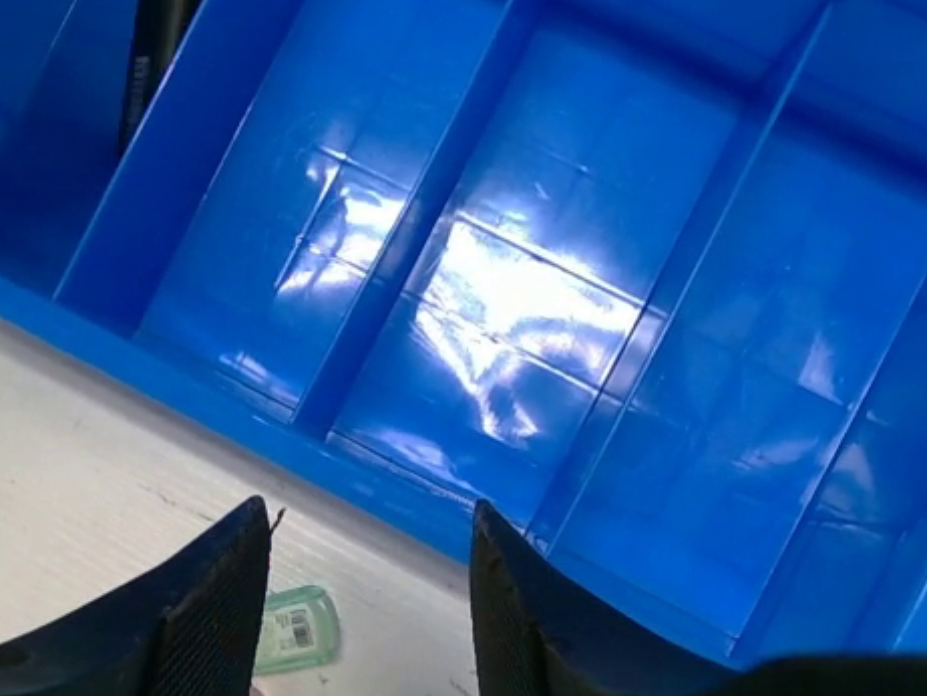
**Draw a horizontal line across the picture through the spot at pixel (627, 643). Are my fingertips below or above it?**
In the picture, the fingertips are above the spot at pixel (627, 643).

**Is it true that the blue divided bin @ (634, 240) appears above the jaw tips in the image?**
Yes.

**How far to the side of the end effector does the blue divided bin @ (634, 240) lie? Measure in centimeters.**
Best guess: 8.7 centimeters right.

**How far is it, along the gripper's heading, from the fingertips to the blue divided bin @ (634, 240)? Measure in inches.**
About 5.7 inches along the axis.

